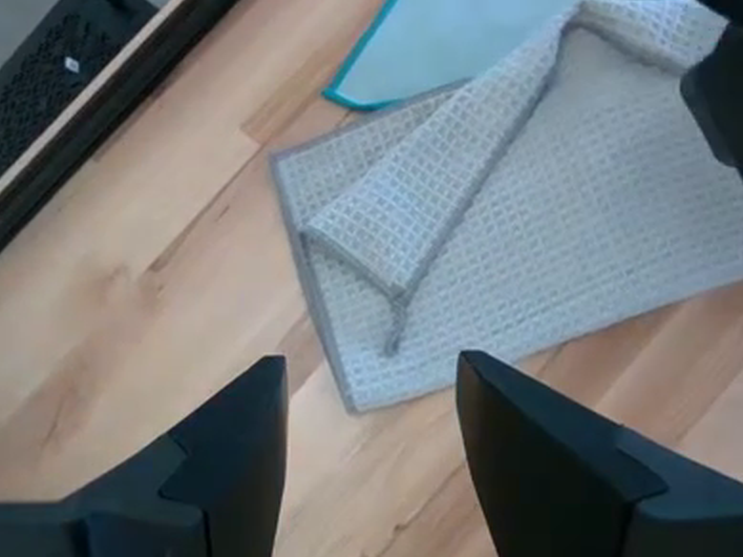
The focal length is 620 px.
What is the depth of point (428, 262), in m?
0.380
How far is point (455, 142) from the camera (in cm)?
38.9
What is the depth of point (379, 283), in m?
0.381
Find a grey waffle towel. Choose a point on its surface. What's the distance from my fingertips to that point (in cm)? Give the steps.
Where the fingertips would meet: at (368, 381), depth: about 11.0 cm
Grey waffle towel: at (554, 210), depth: about 37.3 cm
Forward = object depth - fingertip depth = 37.3 - 11.0 = 26.3 cm
Right of the fingertips: about 13.7 cm
Down from the fingertips: about -5.7 cm
Straight-line distance = sqrt(forward^2 + right^2 + down^2) = sqrt(26.3^2 + 13.7^2 + (-5.7)^2) = 30.2 cm
